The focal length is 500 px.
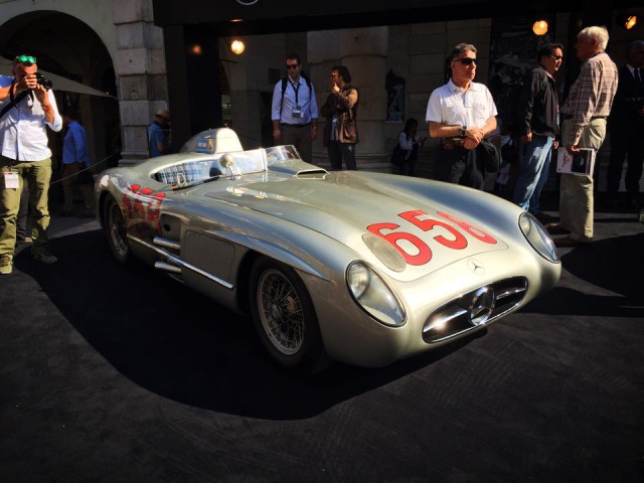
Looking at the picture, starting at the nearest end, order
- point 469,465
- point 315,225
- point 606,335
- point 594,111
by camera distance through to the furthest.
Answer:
point 469,465, point 315,225, point 606,335, point 594,111

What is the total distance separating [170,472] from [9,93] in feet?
11.0

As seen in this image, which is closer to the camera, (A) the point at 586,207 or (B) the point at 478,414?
(B) the point at 478,414

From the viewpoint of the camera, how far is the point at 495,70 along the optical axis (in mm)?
10242

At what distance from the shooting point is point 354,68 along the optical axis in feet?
24.8

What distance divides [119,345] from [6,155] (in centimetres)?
217

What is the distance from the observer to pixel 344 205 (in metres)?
2.64

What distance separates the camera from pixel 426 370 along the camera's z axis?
2354 mm

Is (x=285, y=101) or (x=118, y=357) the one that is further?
(x=285, y=101)

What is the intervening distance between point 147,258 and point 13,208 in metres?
1.41

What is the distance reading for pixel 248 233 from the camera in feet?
7.63

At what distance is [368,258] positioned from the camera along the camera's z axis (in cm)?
207

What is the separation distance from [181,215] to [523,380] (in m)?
1.96

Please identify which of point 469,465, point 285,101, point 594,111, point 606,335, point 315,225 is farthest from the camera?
point 285,101

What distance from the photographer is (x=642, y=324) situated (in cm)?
279

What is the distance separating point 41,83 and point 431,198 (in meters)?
3.07

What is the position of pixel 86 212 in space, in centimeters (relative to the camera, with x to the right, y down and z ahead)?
(-308, -37, 648)

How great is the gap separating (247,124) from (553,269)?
35.8 feet

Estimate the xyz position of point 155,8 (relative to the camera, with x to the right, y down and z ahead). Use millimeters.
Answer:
(-2148, -3004, 6398)

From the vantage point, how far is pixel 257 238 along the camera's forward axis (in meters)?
2.27

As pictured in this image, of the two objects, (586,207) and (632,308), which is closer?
(632,308)

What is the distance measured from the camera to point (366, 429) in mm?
1932

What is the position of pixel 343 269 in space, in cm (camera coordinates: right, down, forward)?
(8, 11, 193)
